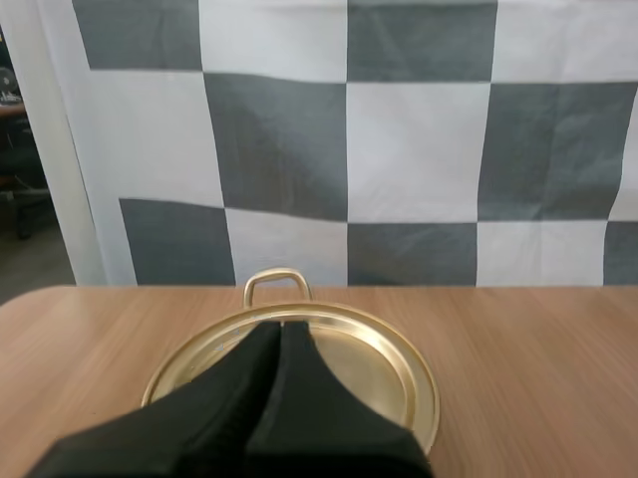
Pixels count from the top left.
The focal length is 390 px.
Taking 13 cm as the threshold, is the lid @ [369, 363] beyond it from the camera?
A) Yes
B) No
A)
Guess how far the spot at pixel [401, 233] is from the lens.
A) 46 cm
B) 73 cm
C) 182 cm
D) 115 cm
A)
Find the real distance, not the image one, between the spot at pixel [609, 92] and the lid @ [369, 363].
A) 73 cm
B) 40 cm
B)
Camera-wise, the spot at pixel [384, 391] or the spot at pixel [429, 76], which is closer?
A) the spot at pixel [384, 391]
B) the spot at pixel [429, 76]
A)
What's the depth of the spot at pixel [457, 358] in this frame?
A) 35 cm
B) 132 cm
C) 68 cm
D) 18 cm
A)
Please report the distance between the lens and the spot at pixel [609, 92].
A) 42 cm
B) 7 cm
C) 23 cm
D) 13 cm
A)
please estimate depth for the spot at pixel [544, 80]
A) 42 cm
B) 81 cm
A)
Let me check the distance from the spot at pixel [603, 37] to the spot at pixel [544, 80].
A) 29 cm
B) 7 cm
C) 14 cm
B)
